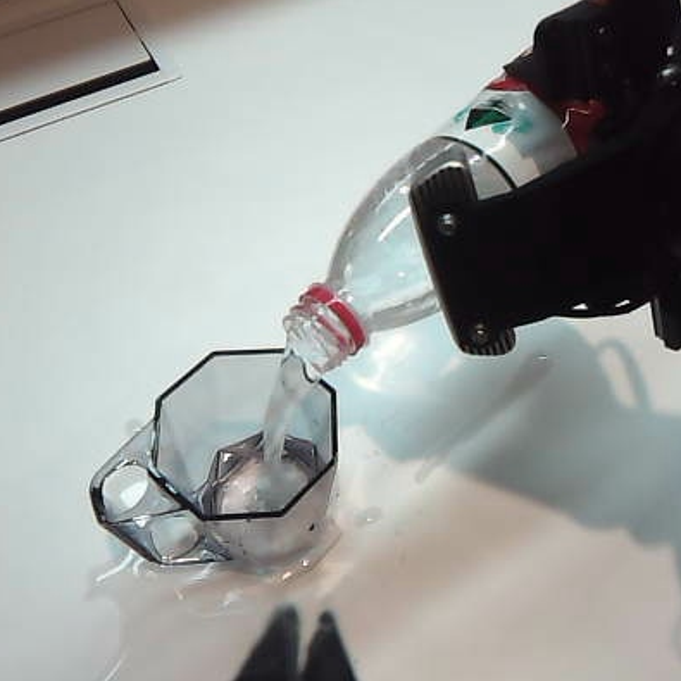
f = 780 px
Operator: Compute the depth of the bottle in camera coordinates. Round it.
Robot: 28 centimetres
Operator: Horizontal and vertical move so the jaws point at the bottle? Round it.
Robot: right 5 centimetres, up 0 centimetres
